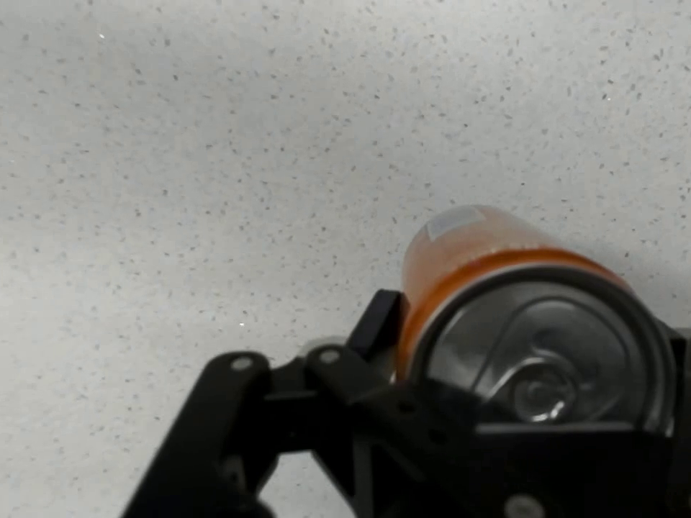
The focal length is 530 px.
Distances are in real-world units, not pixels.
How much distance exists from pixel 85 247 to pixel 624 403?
29.8cm

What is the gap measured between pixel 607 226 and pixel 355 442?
22.2cm

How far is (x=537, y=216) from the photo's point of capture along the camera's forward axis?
274mm

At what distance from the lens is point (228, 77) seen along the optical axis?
27.8cm

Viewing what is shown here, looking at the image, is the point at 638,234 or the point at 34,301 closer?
the point at 638,234

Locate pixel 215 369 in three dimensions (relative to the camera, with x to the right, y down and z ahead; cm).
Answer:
(-2.8, 2.4, 11.7)

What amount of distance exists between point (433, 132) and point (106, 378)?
24.1 cm

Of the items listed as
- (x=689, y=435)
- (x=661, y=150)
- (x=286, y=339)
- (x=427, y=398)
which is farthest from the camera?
(x=286, y=339)

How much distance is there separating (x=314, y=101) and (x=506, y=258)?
185 mm

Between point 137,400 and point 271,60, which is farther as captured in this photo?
point 137,400

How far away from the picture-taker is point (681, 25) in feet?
0.788

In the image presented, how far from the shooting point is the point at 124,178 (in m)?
0.300

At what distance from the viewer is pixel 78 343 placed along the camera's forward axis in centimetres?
32.9

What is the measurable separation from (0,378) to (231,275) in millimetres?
162

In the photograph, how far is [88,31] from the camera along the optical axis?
282mm

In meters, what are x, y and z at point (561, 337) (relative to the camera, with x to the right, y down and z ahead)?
(0.048, 0.017, 0.113)

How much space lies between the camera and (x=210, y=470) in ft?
0.290

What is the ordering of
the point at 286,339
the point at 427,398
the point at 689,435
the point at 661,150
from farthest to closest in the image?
the point at 286,339
the point at 661,150
the point at 427,398
the point at 689,435

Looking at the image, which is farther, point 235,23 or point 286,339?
point 286,339

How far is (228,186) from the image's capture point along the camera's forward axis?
29.2 cm

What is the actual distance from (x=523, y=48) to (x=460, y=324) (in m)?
0.192

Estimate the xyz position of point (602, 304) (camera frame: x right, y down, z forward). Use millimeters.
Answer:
(56, 10, 111)

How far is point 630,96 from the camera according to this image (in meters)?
0.252
